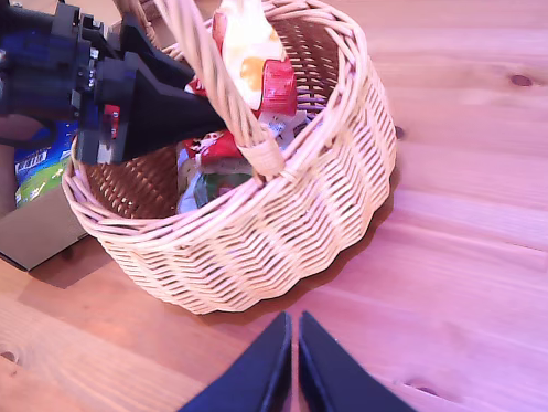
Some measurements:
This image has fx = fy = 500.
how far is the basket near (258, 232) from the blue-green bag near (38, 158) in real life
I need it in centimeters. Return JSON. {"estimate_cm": 34.1}
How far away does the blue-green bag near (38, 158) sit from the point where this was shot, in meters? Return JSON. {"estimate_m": 0.519}
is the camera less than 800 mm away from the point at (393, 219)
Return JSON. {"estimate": true}
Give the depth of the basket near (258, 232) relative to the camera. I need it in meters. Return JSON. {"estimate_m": 0.276}
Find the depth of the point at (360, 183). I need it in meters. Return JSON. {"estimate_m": 0.302}
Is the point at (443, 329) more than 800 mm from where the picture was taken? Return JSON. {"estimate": false}
